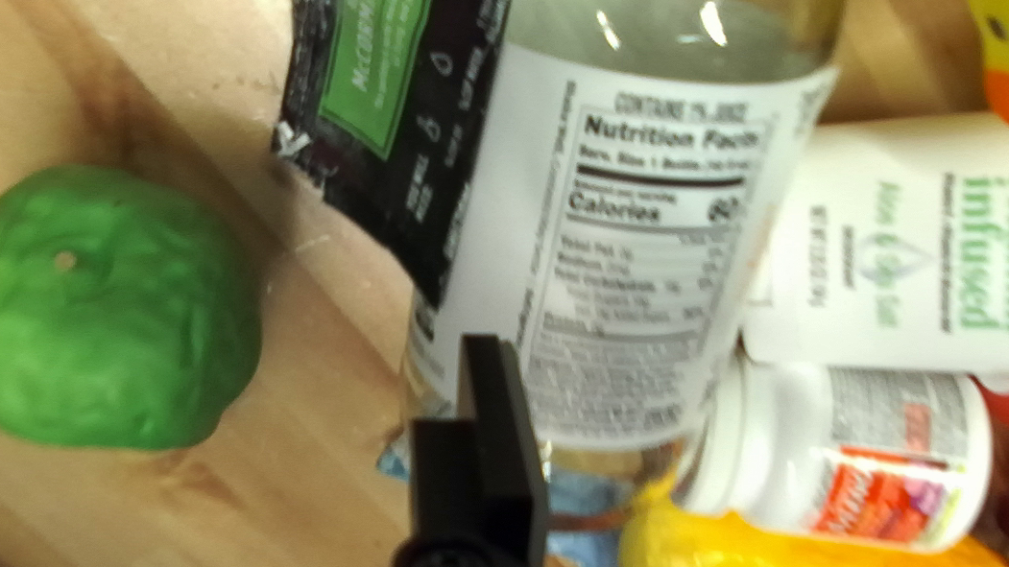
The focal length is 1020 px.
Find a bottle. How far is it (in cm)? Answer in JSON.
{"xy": [661, 87], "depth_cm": 16.9}
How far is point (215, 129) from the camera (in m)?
0.26
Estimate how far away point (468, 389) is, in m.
0.13
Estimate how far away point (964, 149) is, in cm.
20.9
